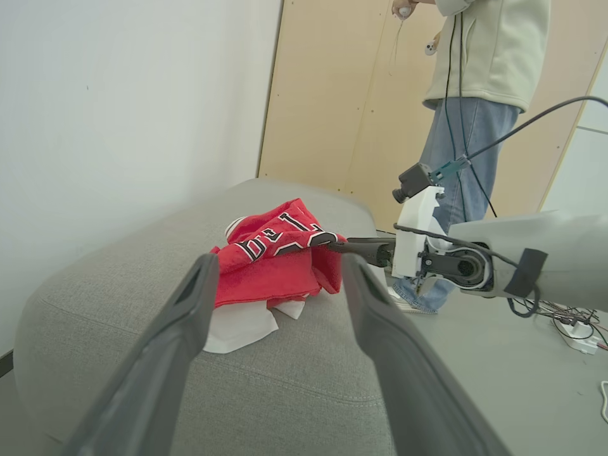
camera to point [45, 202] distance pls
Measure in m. 0.7
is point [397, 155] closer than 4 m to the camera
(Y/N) Y.
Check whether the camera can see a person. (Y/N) Y.
